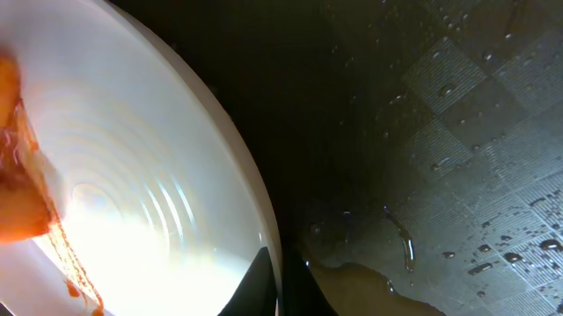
Input: Estimate the camera's range to the puddle at (361, 289).
Output: Approx. 9.3 centimeters
Input: Give me the depth of the plate at (132, 150).
Output: Approx. 10.4 centimeters
Input: Pixel (126, 75) is how far from the camera?
Output: Approx. 9.2 centimeters
Input: How far from the camera would you say pixel (217, 106) is?
Output: Approx. 8.6 centimeters
